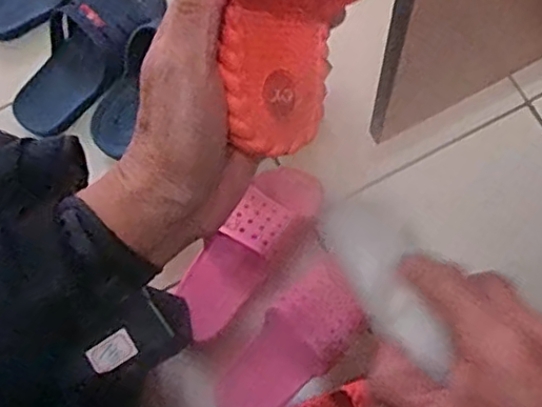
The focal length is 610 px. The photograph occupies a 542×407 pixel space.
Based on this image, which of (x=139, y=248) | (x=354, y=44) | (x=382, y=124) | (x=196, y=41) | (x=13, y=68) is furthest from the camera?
(x=13, y=68)

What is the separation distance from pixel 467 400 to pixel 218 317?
20.27 inches

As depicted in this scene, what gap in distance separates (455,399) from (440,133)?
0.594 m

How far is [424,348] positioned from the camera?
0.285 meters

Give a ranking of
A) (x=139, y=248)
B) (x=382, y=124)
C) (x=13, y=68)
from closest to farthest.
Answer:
(x=139, y=248) < (x=382, y=124) < (x=13, y=68)

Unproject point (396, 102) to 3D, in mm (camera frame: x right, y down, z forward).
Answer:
(122, -98, 595)

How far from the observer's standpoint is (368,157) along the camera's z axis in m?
0.813

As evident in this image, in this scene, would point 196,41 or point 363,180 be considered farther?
point 363,180

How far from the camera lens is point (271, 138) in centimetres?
31.5

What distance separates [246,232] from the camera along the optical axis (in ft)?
2.389

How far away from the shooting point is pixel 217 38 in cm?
28.9

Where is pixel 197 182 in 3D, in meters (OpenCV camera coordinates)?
(-0.036, -0.010, 0.306)

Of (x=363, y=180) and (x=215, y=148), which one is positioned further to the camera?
(x=363, y=180)

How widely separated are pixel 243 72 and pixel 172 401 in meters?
0.514

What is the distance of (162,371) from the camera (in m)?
0.724

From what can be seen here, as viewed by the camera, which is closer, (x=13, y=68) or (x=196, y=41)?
(x=196, y=41)

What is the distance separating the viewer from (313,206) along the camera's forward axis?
2.437 ft

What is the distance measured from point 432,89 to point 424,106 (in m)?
0.028

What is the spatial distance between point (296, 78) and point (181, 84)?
2.67 inches

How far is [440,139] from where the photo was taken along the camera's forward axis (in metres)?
0.803

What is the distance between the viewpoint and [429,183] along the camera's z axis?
0.802 meters

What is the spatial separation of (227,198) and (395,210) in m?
0.515

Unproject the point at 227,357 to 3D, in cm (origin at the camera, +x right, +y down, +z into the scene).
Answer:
(-5.0, 18.1, 72.2)
